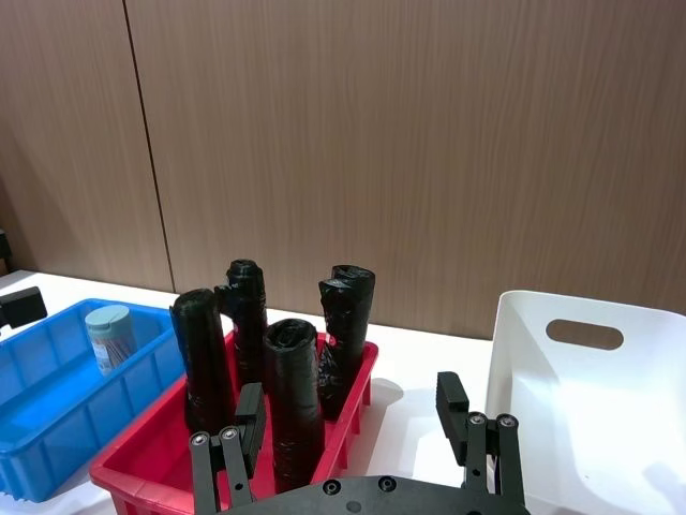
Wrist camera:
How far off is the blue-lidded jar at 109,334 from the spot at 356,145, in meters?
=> About 0.391 meters apart.
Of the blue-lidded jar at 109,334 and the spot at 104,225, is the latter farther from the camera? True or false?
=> True.
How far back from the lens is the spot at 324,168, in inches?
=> I'd estimate 23.5 inches.
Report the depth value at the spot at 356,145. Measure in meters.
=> I'd say 0.572 meters.
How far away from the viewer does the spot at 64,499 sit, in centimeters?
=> 37.2 centimeters, roughly.
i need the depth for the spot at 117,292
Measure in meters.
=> Close to 0.769 meters.
